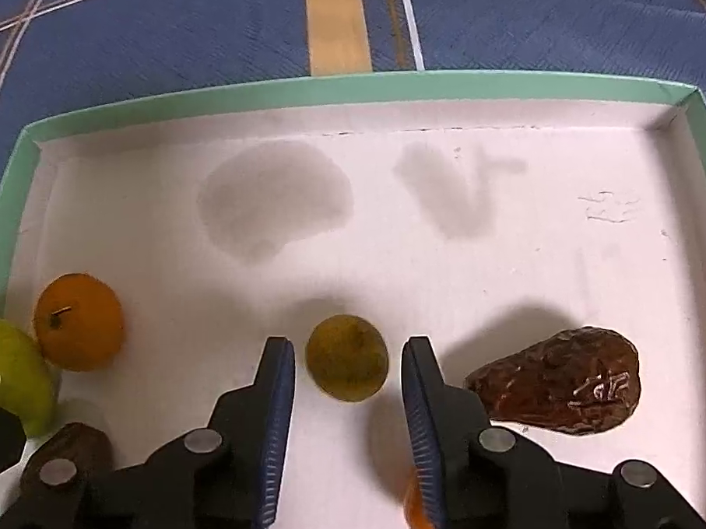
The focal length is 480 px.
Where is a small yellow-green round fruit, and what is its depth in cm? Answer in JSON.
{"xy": [347, 356], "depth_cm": 13.4}
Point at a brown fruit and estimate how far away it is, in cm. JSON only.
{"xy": [560, 380], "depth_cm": 11.9}
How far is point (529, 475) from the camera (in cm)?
6.7
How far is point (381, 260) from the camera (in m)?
0.16
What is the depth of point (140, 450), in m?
0.15
